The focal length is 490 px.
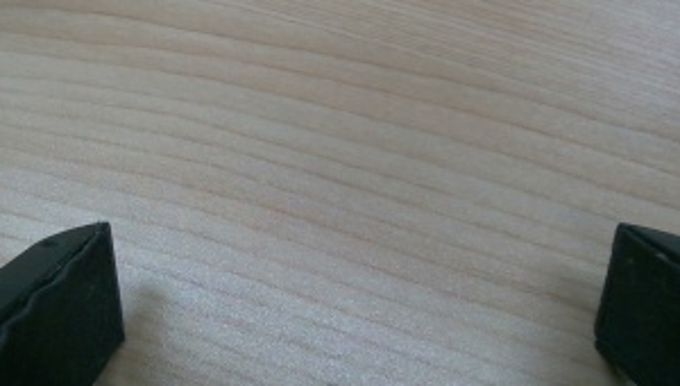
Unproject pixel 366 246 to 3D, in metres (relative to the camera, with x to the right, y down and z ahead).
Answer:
(0.005, 0.011, 0.102)

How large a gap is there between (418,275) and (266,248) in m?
0.03

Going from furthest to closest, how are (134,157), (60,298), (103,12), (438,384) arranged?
(103,12), (134,157), (438,384), (60,298)

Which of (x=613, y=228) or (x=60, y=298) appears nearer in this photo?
(x=60, y=298)

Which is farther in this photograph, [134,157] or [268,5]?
[268,5]

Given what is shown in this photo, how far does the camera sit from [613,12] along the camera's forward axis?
13.8 cm

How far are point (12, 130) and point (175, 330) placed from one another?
6.5 cm

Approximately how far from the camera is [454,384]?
0.09 metres

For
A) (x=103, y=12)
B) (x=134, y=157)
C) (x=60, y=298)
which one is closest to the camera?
(x=60, y=298)

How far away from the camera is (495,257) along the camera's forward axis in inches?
4.02

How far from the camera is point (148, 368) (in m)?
0.09

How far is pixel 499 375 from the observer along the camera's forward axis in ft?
0.30

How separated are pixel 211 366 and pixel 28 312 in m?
0.04

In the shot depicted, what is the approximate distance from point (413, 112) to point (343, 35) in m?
0.03

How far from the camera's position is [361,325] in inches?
3.71

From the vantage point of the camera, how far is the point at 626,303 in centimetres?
7.8

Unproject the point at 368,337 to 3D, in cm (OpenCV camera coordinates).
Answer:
(0.5, 2.7, 9.3)

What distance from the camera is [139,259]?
99mm

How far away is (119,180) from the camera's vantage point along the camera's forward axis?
107mm

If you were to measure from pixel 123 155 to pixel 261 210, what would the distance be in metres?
0.04

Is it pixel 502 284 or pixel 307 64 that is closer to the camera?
pixel 502 284

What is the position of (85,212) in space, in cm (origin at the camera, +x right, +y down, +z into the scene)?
(-5.5, 0.4, 10.3)

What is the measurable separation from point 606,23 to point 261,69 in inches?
3.63
